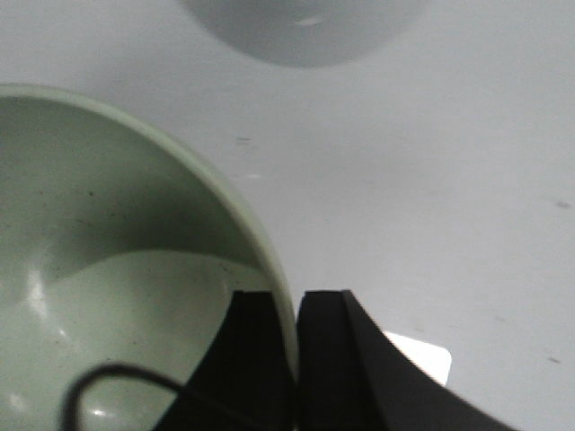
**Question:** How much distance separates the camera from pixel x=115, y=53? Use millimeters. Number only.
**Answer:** 268

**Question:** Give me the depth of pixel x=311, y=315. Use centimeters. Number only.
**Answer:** 10.4

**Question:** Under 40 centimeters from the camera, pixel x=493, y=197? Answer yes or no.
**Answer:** Yes

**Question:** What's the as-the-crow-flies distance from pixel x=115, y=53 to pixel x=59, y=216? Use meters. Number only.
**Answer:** 0.148

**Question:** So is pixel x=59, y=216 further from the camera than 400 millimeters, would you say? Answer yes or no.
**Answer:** No

